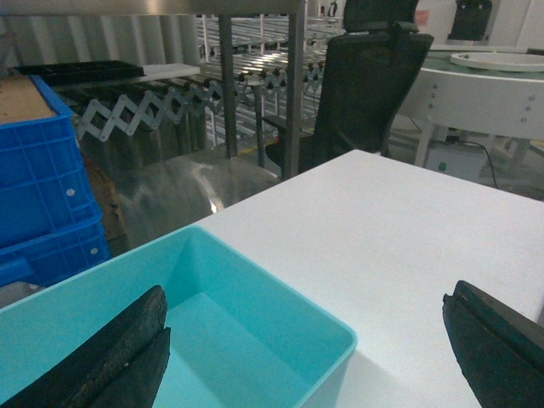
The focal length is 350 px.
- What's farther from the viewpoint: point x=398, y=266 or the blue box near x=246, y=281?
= point x=398, y=266
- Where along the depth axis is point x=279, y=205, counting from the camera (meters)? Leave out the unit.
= 0.67
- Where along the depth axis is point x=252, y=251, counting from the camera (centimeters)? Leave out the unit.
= 54
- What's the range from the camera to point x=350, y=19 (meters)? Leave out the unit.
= 1.14
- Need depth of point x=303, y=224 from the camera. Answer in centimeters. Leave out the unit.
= 61
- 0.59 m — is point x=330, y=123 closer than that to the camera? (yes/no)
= No
